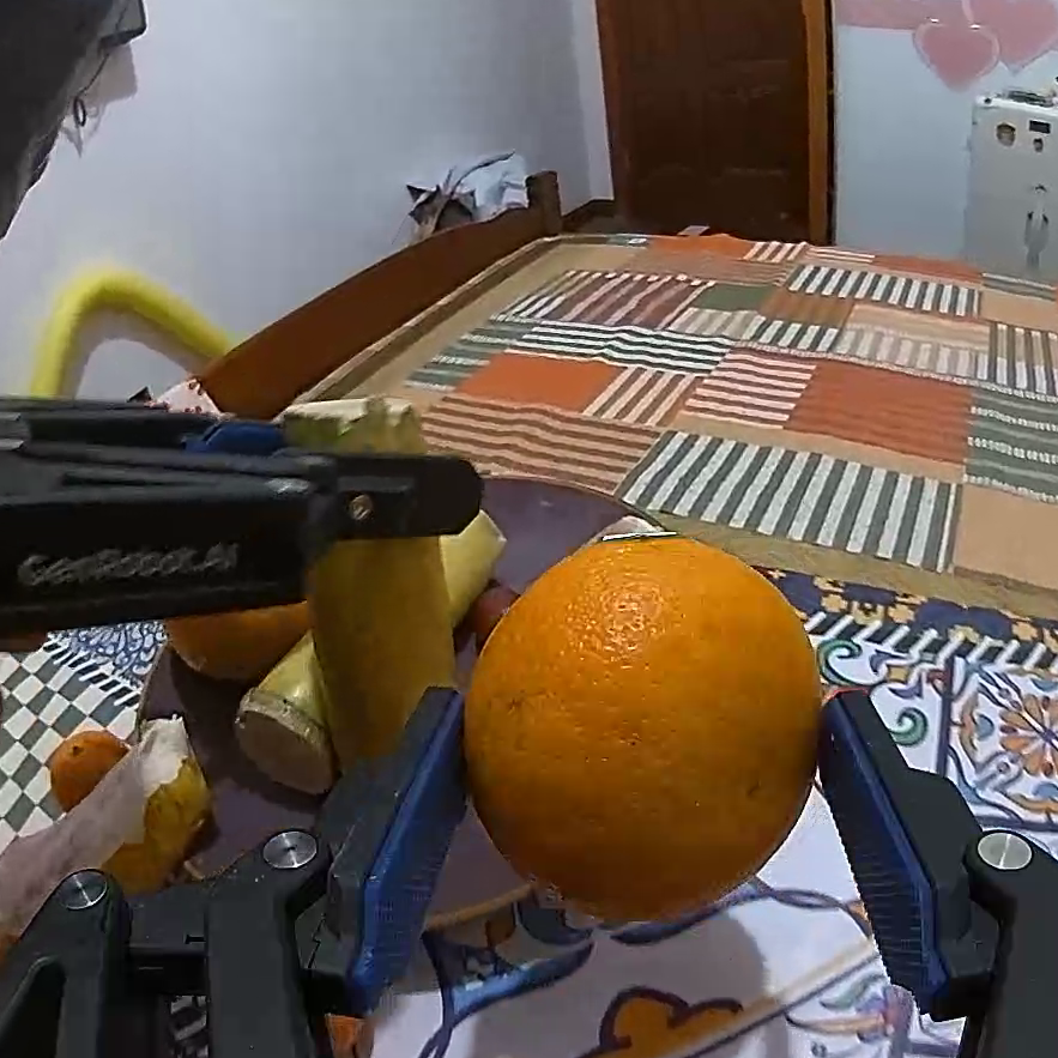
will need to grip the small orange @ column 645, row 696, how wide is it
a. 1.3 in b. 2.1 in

b

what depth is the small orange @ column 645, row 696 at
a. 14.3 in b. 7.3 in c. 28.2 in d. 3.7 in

d

